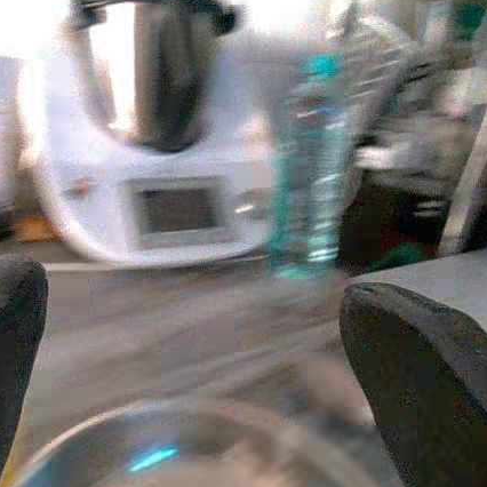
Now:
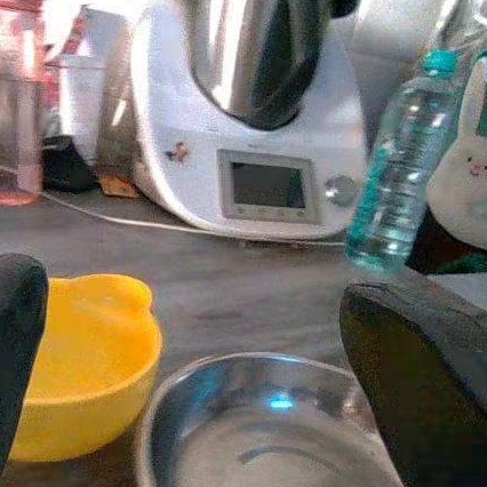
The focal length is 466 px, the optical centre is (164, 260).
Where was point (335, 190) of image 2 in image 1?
[248, 204]
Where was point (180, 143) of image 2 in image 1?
[84, 179]
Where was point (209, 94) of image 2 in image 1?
[110, 124]
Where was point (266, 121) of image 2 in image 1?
[170, 145]
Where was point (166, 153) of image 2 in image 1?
[70, 191]
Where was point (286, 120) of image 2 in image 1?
[189, 141]
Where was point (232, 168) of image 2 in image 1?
[141, 197]
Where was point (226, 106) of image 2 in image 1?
[128, 135]
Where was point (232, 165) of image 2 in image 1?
[141, 193]
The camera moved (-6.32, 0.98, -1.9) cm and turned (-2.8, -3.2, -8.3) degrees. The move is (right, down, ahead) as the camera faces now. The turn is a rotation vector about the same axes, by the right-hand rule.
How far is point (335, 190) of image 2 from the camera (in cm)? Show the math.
In image 1: (248, 204)
Lens distortion: small
Without the rotation = (248, 204) rotated by (2.8, 3.2, 8.3) degrees = (285, 195)
Parallax in x = 285 - 335 = -50 px
Pixels from centre = 285 - 164 = 121 px
Depth = (focal length * move right - pixels from centre * move ahead) / parallax = (466 * (-6.32) - 121 * (-1.9)) / (-50) = (-2945.12 - (-229.9)) / (-50) = -2715.22 / (-50) = 54.3 cm
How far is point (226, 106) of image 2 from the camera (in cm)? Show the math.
In image 1: (128, 135)
Lens distortion: small
Without the rotation = (128, 135) rotated by (2.8, 3.2, 8.3) degrees = (174, 108)
Parallax in x = 174 - 226 = -52 px
Pixels from centre = 174 - 164 = 10 px
Depth = (focal length * move right - pixels from centre * move ahead) / parallax = (466 * (-6.32) - 10 * (-1.9)) / (-52) = (-2945.12 - (-19)) / (-52) = -2926.12 / (-52) = 56.3 cm
